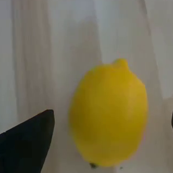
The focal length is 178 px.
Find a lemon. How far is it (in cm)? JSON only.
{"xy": [109, 112], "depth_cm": 9.8}
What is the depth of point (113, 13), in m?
0.164
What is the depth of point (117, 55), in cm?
15.6
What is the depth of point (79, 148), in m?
0.109
